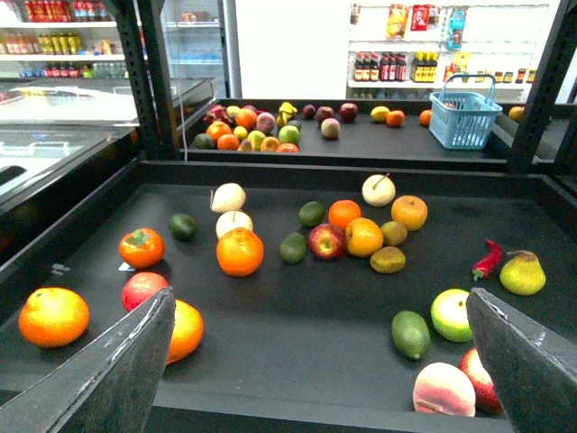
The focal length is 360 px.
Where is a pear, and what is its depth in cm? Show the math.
Position in the image: (521, 277)
Endpoints: (514, 293), (534, 254)
Size in pixels = sqrt((534 - 514)^2 + (293 - 254)^2) = 44 px
Real size: about 8.1 cm
Distance from the camera = focal length * real size / size in pixels = 360 * 8.1 / 44 = 66.3 cm
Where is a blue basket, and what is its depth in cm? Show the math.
Position in the image: (462, 125)
Endpoints: (432, 111), (501, 111)
Size in pixels = 501 - 432 = 69 px
Real size: about 26.7 cm
Distance from the camera = focal length * real size / size in pixels = 360 * 26.7 / 69 = 139.3 cm
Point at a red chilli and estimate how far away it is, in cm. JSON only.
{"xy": [488, 263], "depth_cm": 71.6}
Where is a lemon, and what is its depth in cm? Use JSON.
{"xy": [380, 113], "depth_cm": 174.4}
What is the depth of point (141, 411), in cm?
8.3
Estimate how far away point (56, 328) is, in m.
0.549
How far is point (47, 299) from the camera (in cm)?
56.0
